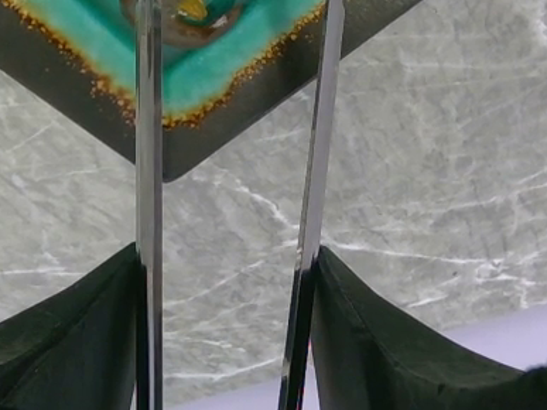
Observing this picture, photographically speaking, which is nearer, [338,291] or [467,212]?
[338,291]

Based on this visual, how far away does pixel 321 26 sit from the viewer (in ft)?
0.786

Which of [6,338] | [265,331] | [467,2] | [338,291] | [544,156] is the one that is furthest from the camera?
[265,331]

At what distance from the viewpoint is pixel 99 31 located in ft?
0.755

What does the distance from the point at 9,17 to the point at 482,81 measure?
0.237m

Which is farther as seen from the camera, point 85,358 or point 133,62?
point 133,62

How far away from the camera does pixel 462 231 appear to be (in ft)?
1.308

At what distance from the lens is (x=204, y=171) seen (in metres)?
0.318

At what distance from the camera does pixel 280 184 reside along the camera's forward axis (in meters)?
0.335

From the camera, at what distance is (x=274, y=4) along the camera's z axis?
23.6 centimetres

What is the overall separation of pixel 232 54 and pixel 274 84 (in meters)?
0.024

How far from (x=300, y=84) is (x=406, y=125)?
0.088m

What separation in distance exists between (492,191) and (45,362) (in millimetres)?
352

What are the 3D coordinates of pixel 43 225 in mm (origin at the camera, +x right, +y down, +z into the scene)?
(-138, 12, 328)

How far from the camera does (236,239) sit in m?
0.366

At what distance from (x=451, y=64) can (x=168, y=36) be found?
14.9 cm

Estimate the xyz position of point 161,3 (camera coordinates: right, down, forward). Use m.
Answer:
(-0.046, -0.084, 0.224)

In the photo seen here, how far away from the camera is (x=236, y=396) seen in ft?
1.749

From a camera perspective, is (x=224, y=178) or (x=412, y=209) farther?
(x=412, y=209)

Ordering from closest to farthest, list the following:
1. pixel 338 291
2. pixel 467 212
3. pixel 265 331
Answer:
1. pixel 338 291
2. pixel 467 212
3. pixel 265 331

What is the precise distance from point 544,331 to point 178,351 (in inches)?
12.98

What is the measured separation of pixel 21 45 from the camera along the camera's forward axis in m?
0.221

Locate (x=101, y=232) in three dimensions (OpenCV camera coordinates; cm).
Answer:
(-10.7, 1.7, 34.0)
